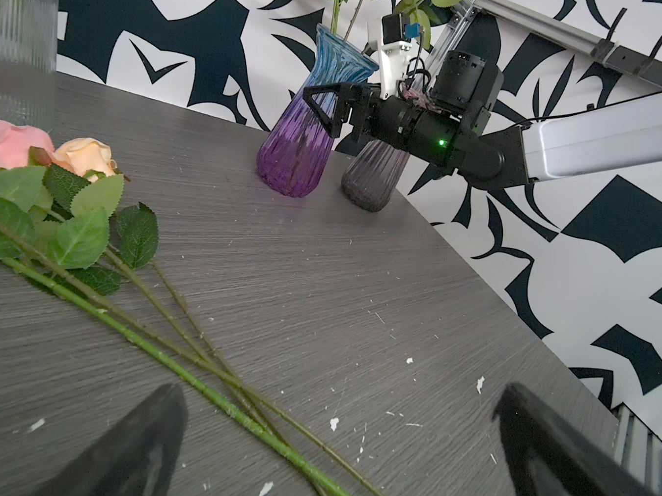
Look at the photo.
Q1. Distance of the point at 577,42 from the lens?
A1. 0.598m

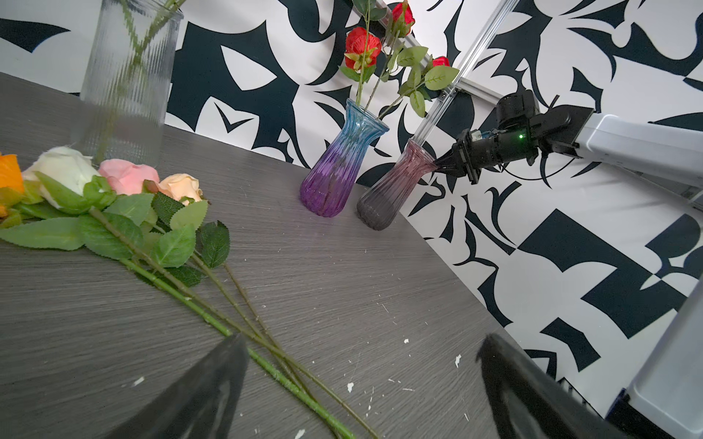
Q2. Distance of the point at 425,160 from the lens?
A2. 0.594m

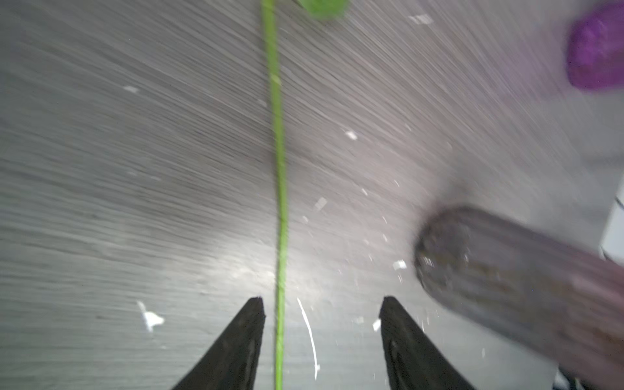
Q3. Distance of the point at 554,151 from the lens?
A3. 0.333m

